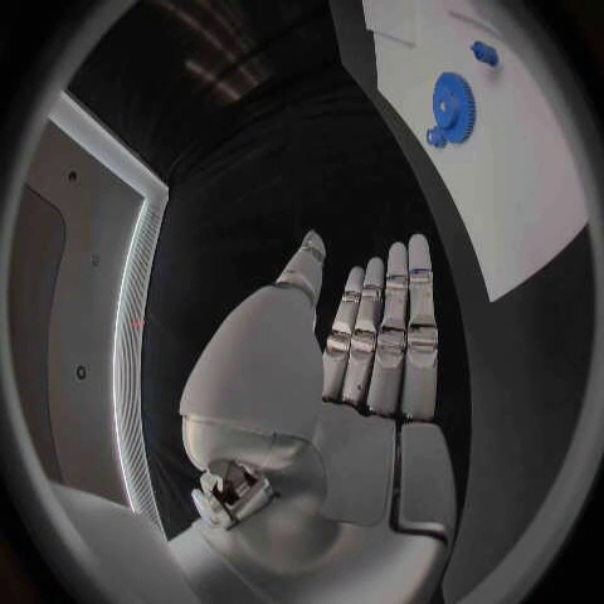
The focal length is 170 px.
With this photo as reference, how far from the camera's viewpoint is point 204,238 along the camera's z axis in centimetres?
105.3

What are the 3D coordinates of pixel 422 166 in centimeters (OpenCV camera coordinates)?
(19.3, -18.0, 20.9)

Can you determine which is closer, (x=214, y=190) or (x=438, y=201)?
(x=438, y=201)

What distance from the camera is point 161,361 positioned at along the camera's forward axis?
1028 millimetres

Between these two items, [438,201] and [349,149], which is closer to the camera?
[438,201]

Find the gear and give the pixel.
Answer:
[453, 106]

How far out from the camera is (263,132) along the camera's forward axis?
1.063 m

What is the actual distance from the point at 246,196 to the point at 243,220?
0.499 ft

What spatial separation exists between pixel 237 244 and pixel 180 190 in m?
1.323

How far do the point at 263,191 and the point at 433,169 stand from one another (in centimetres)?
92.9

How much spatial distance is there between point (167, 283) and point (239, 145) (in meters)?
1.095

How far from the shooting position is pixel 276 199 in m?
0.869

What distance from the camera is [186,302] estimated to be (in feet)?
3.290

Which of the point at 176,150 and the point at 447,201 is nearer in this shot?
the point at 447,201

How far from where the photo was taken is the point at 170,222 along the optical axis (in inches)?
54.48

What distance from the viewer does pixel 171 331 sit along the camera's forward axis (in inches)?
40.45

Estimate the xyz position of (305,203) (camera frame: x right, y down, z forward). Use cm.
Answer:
(0.4, -39.6, 79.5)

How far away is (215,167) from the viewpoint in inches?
47.84
